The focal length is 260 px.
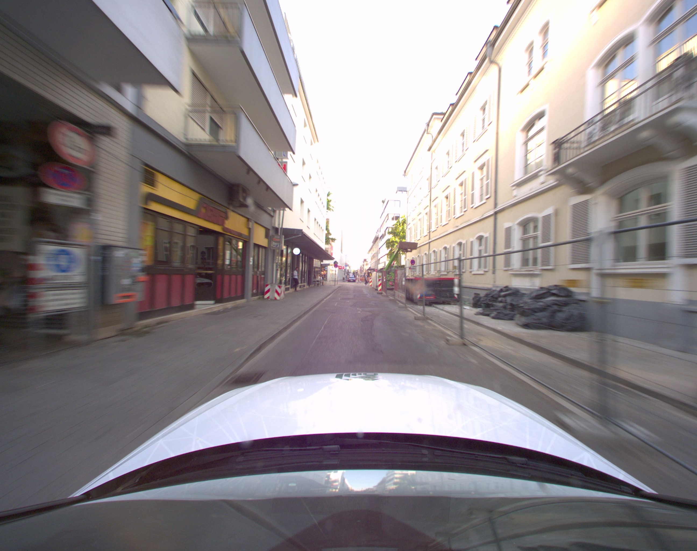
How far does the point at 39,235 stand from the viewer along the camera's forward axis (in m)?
4.93

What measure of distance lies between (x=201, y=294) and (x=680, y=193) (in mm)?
12854

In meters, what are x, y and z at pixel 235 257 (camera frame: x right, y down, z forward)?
(-4.79, -0.67, 10.64)

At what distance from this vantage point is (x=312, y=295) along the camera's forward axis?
689 inches

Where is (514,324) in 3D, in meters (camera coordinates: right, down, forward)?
(5.39, 1.67, 8.72)

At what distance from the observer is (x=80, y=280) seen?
14.3 ft

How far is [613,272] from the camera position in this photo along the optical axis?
276 inches

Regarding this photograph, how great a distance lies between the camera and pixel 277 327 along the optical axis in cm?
721

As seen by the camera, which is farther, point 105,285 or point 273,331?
point 273,331

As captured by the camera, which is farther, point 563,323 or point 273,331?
point 563,323

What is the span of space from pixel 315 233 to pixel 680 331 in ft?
85.5

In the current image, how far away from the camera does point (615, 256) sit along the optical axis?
746 cm

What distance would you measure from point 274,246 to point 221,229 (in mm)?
5149

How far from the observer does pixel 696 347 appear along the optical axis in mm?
5315

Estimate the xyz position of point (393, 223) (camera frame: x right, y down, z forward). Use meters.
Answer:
(9.16, -11.39, 59.95)

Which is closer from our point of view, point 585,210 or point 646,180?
point 646,180

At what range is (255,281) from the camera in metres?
12.7

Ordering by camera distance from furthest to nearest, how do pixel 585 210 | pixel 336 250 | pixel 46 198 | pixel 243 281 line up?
pixel 336 250, pixel 243 281, pixel 585 210, pixel 46 198

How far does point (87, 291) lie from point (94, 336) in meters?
0.80

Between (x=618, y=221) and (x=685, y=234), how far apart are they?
7.01 ft

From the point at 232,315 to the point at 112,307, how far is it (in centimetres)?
348

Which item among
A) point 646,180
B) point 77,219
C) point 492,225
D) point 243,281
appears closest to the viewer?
point 77,219

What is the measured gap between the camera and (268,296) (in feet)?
43.6
